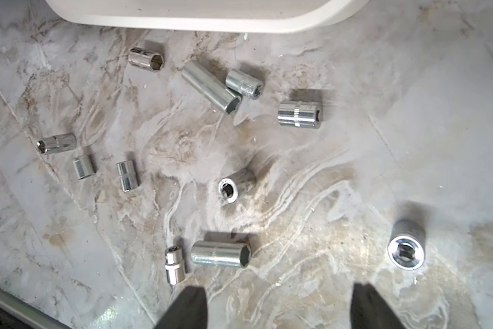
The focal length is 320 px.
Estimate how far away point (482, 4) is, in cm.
16.7
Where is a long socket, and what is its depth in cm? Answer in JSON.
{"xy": [199, 78], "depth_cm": 23.5}
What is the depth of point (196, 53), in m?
0.25
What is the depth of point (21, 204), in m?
0.39
